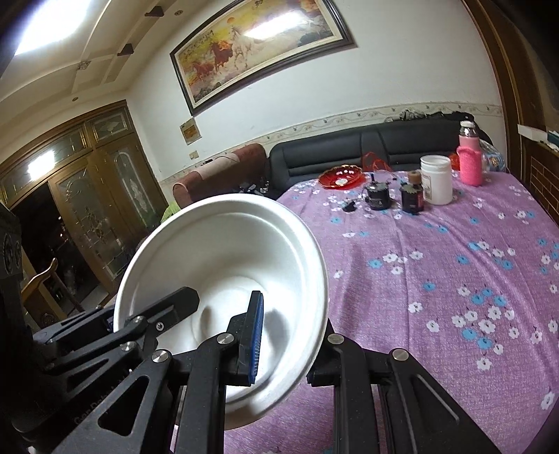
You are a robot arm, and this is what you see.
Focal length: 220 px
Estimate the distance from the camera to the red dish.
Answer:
75.0 cm.
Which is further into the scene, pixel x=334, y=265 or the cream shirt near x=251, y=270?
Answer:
I can't find the cream shirt in this picture.
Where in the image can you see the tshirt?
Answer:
No tshirt in view, so I can't say.
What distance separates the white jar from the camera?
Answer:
38.7 cm.
